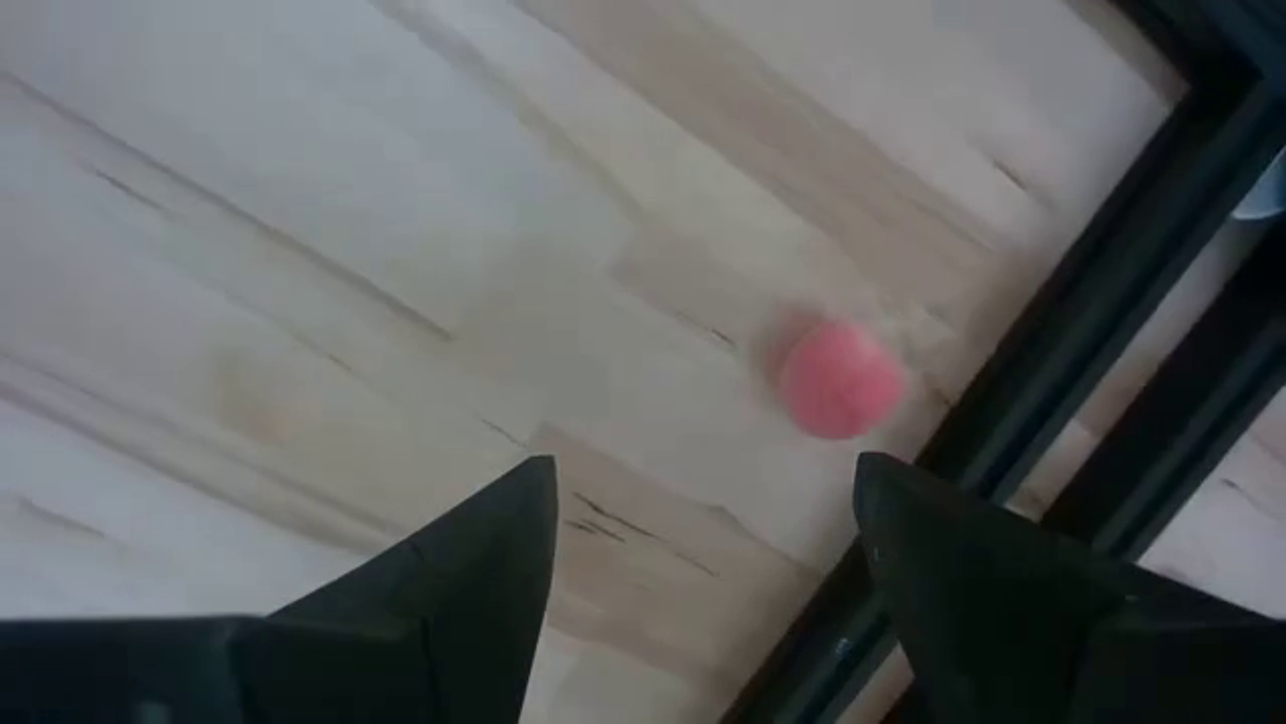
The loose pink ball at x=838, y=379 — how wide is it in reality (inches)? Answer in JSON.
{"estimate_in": 1.4}
